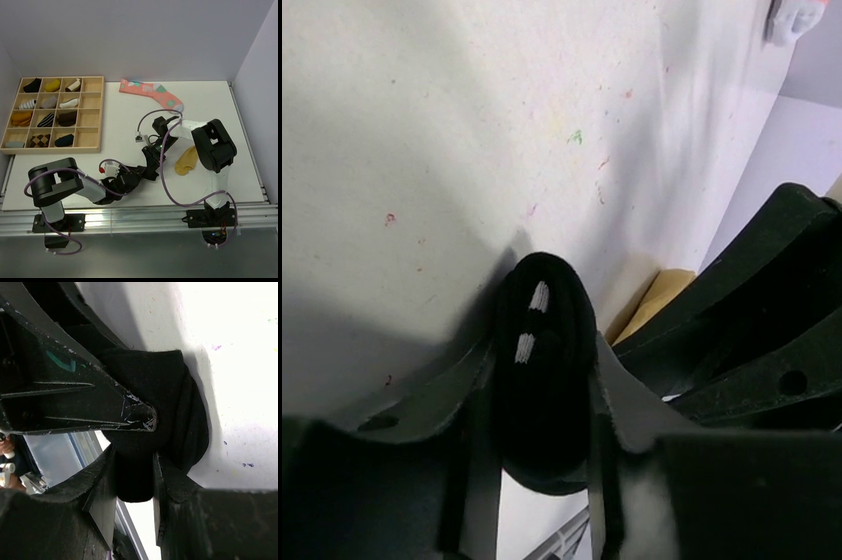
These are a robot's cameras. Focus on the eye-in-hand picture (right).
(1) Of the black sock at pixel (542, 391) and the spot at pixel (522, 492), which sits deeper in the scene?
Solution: spot at pixel (522, 492)
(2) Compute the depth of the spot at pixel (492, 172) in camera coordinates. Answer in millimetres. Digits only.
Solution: 116
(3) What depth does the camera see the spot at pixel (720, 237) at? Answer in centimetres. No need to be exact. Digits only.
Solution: 69
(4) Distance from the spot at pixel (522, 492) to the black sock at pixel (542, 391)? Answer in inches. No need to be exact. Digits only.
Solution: 7
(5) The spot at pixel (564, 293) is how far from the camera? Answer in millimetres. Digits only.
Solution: 129
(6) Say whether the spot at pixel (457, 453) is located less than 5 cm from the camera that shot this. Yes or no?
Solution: No
